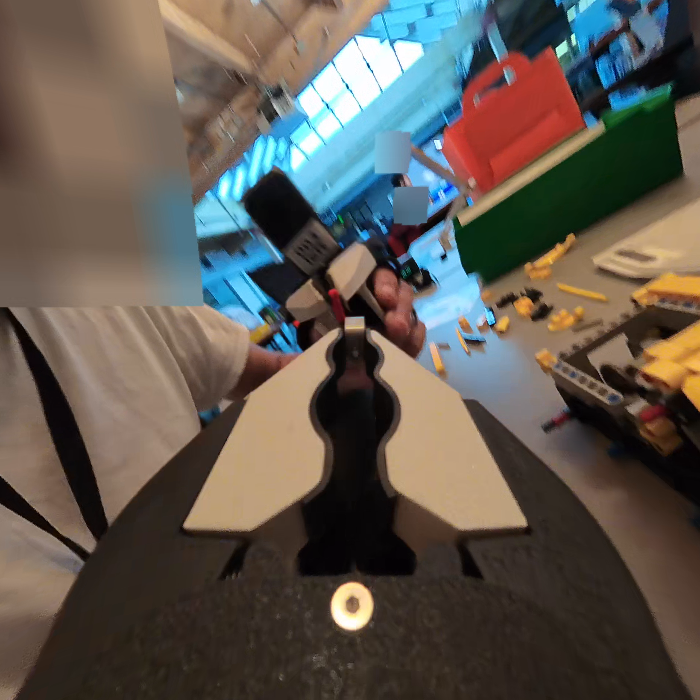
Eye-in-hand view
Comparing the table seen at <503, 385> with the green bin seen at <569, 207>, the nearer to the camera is the table.
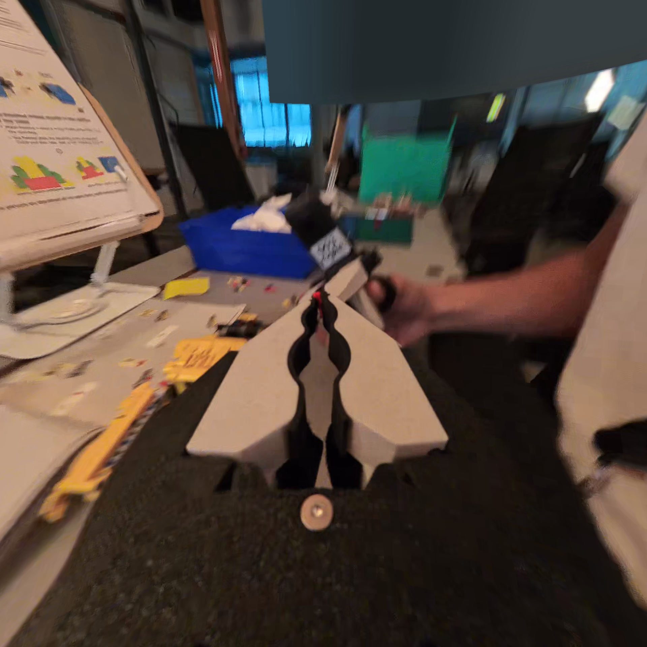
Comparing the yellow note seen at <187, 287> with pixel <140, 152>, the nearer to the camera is the yellow note seen at <187, 287>.
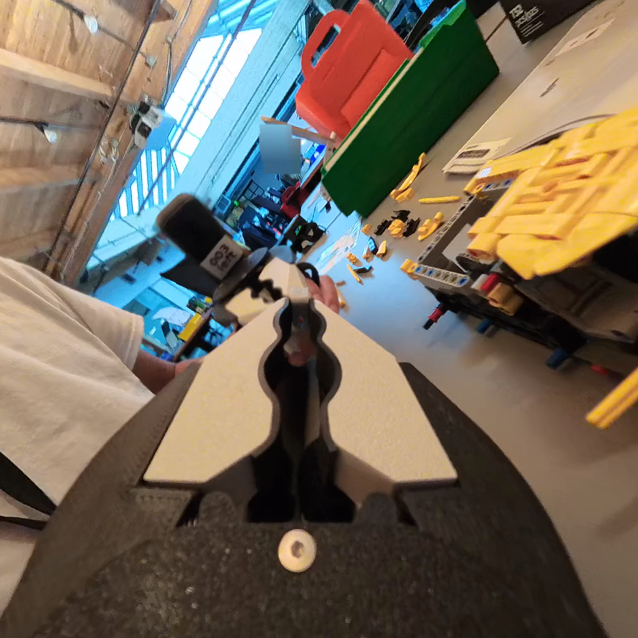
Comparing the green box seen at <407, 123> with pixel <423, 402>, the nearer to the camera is pixel <423, 402>.
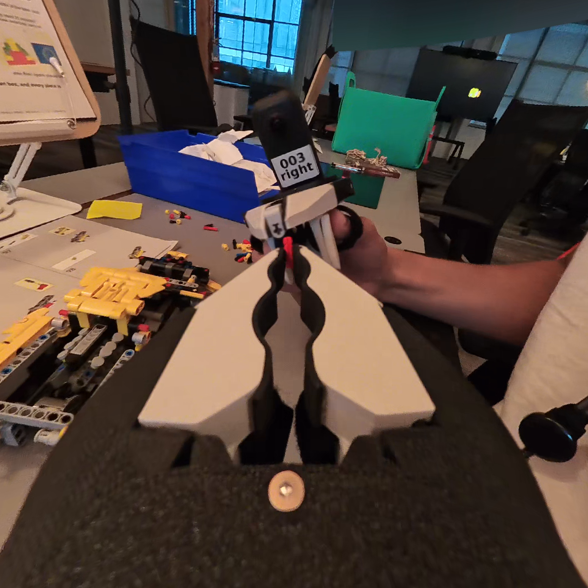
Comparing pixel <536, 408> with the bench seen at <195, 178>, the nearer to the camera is pixel <536, 408>.
